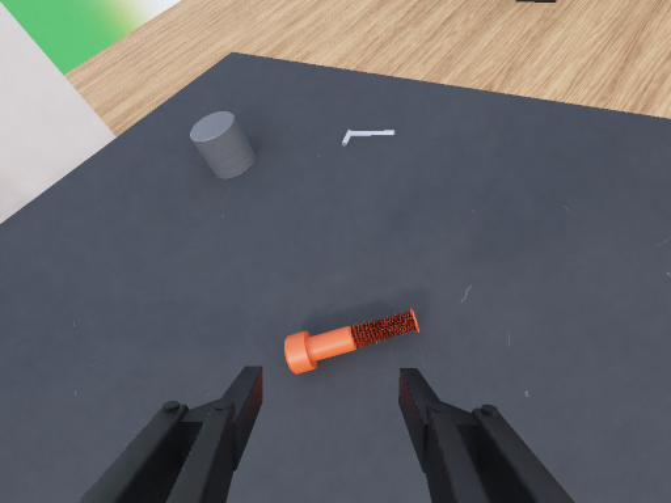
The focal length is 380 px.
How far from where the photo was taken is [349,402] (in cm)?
23.1

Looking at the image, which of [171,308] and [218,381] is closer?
[218,381]

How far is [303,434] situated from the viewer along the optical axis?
0.744ft

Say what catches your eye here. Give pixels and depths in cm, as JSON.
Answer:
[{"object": "bolt", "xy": [342, 341], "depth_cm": 23.5}, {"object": "cylinder", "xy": [223, 144], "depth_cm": 37.4}, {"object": "hex key", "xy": [366, 134], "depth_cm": 38.3}]

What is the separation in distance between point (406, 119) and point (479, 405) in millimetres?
280

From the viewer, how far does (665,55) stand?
1.56 m

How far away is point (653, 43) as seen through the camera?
162.1cm

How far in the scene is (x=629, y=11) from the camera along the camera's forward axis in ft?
5.93

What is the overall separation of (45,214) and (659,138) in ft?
2.07

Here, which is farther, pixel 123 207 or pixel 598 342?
pixel 123 207

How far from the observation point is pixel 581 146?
30.3 centimetres

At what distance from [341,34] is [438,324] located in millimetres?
2713

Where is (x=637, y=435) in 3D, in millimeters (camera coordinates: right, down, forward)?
(147, 90, 184)

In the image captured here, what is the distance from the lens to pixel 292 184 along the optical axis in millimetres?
372

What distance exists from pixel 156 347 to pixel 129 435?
0.06m

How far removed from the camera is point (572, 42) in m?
1.78

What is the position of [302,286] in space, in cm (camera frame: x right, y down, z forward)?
(-2.6, 2.7, 29.4)

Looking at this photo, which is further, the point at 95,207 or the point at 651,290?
the point at 95,207
